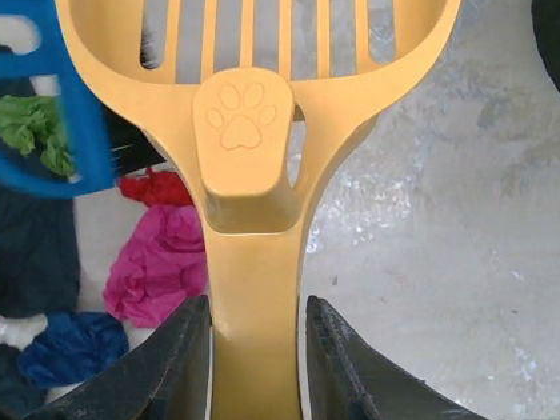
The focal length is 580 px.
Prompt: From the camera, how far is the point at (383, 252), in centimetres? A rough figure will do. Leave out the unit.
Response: 34

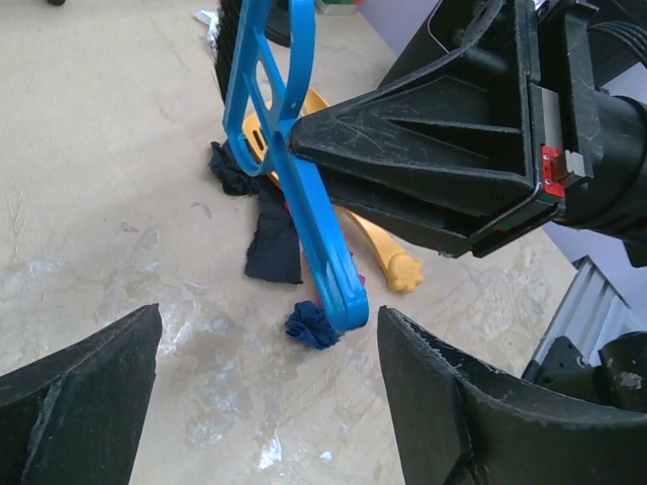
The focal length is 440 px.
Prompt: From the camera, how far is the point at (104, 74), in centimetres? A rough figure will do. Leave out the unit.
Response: 40

